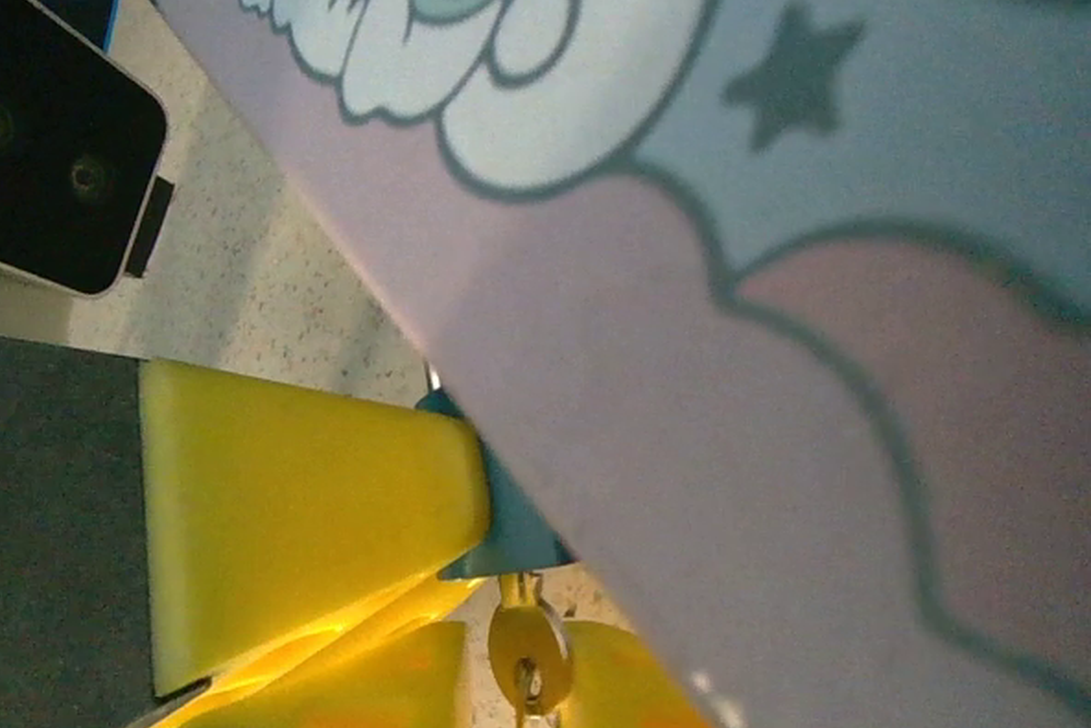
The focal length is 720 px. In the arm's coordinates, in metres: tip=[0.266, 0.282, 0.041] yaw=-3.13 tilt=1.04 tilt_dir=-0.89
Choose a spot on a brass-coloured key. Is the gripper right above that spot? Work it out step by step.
Brass-coloured key: at (526, 649)
Going straight down, the gripper lands at: (514, 658)
Gap right in the image ≈ -0.001 m
Gap up in the image ≈ 0.001 m
Image right, in the arm's axes = (cos(yaw), sin(yaw)) = (cos(-3.13), sin(-3.13)) = (-1.000, -0.012)
Image up, in the arm's axes = (-sin(yaw), cos(yaw)) = (0.012, -1.000)
Move = gap right × image right + gap up × image up = -0.001 × (-1.000, -0.012) + 0.001 × (0.012, -1.000) = (0.001, -0.001) m
New position = tip + move = (0.266, 0.282) + (0.001, -0.001) = (0.267, 0.281) m
Length of the move = √(0.001² + (-0.001)²) = 0.001 m
Lined up (within 0.02 m)? 0.001 < 0.02, so yes
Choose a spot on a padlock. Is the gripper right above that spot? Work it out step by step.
Padlock: at (511, 535)
Going straight down, the gripper lands at: (514, 658)
Gap right in the image ≈ 0.006 m
Gap up in the image ≈ 0.015 m
Image right, in the arm's axes = (cos(yaw), sin(yaw)) = (cos(-3.13), sin(-3.13)) = (-1.000, -0.012)
Image up, in the arm's axes = (-sin(yaw), cos(yaw)) = (0.012, -1.000)
Move = gap right × image right + gap up × image up = 0.006 × (-1.000, -0.012) + 0.015 × (0.012, -1.000) = (-0.006, -0.015) m
New position = tip + move = (0.266, 0.282) + (-0.006, -0.015) = (0.260, 0.267) m
Length of the move = √((-0.006)² + (-0.015)²) = 0.016 m
Lined up (within 0.02 m)? 0.016 < 0.02, so yes
